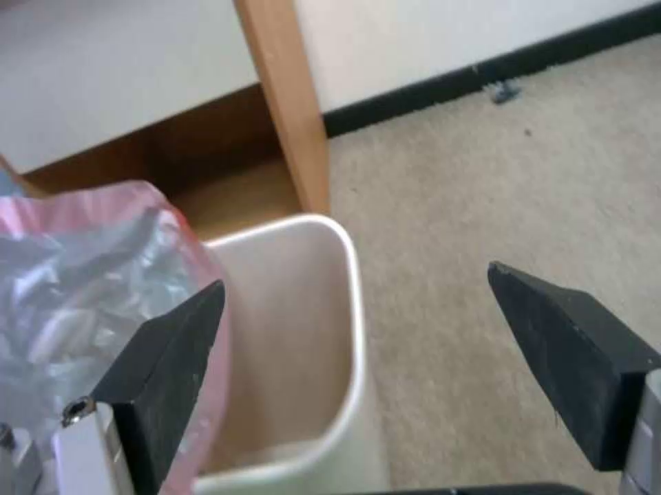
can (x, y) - (303, 303)
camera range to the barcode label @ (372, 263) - no barcode label visible
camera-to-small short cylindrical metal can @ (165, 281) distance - no small short cylindrical metal can visible
